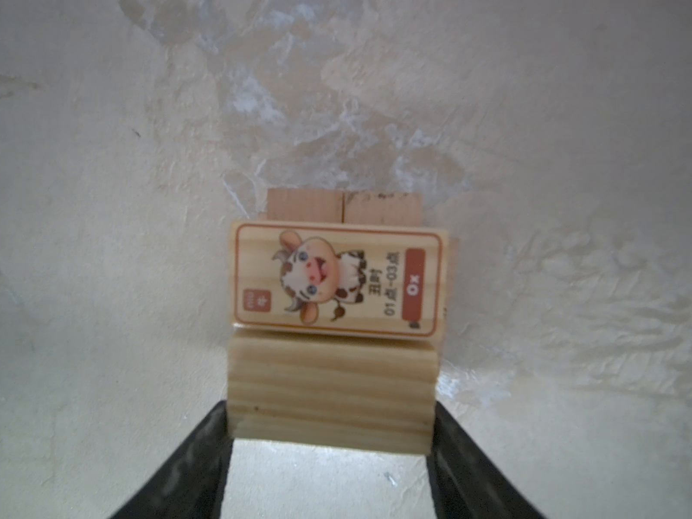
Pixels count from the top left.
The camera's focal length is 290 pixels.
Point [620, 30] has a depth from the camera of 0.115 m.
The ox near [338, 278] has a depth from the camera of 0.080 m.
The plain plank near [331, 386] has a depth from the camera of 0.082 m.
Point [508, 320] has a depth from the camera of 0.126 m.
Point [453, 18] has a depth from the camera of 0.115 m.
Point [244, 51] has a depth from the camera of 0.116 m.
